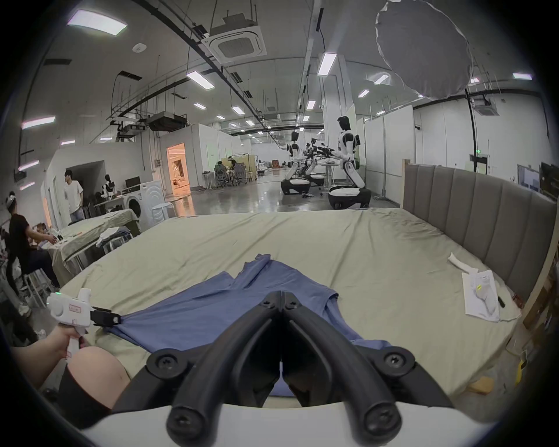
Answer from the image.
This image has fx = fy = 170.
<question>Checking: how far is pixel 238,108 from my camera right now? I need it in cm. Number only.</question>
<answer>643.8</answer>
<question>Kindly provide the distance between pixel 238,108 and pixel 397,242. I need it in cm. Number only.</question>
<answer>837.2</answer>
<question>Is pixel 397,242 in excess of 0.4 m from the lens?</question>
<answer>Yes</answer>
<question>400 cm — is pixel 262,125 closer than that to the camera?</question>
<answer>No</answer>
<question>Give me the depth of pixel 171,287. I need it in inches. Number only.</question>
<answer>17.6</answer>
